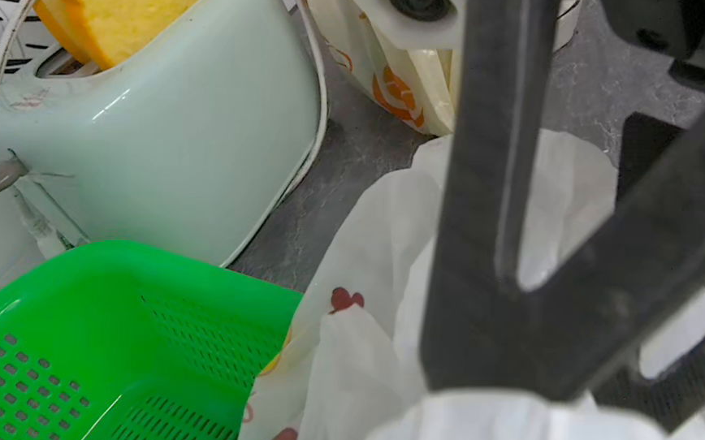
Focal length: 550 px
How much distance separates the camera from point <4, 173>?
~382 mm
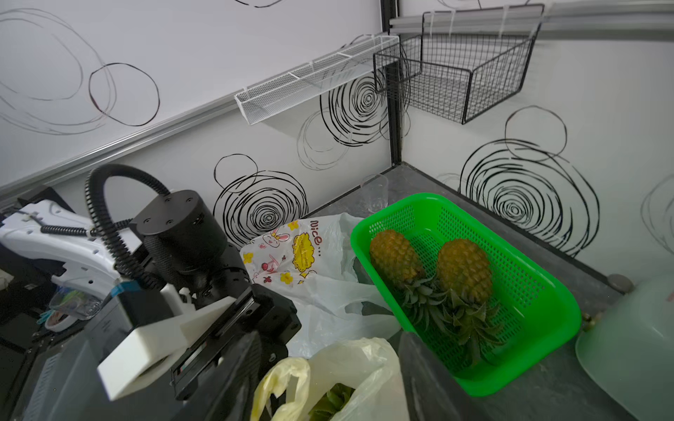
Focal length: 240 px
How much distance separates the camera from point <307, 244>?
~648 mm
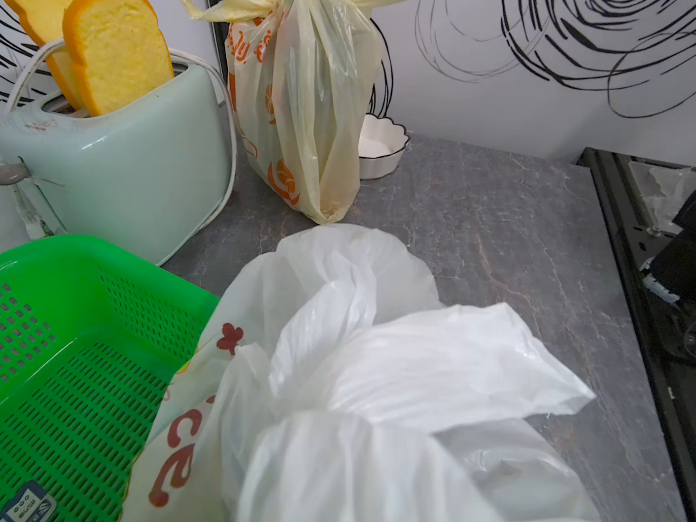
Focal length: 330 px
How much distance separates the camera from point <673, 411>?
~325 mm
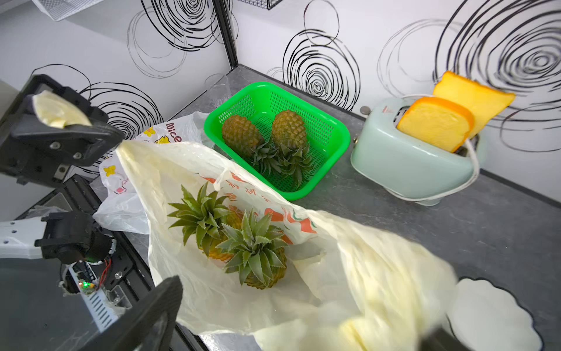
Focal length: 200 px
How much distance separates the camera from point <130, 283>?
~466 mm
